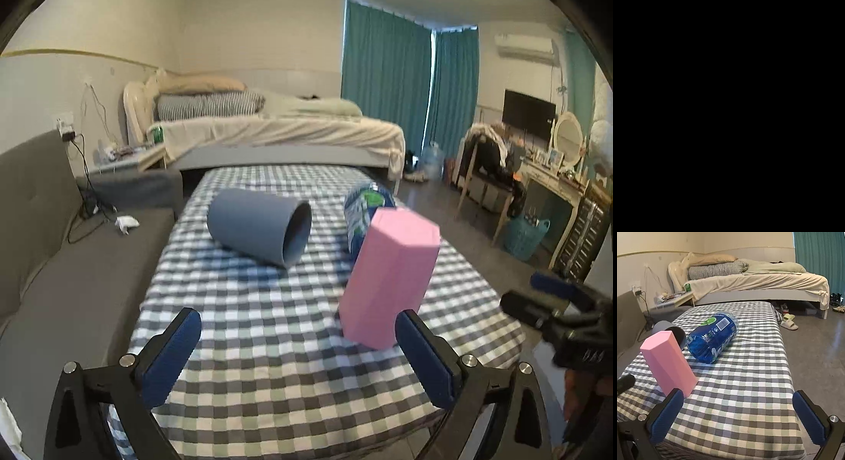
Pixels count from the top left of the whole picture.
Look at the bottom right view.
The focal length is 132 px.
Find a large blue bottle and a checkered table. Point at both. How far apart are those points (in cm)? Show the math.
Large blue bottle: pixel (713, 338), depth ~ 22.5 cm
Checkered table: pixel (744, 370), depth ~ 22.2 cm
Offset in the image plane ~ 7.7 cm
Depth offset = 22.5 - 22.2 = 0.3 cm
Distance = sqrt(offset in the image plane**2 + depth offset**2) = sqrt(7.7**2 + 0.3**2) = 7.7 cm
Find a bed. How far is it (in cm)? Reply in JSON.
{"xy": [755, 283], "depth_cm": 144.5}
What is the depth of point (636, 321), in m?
0.899
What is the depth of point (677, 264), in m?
1.468
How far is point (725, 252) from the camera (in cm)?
238.6
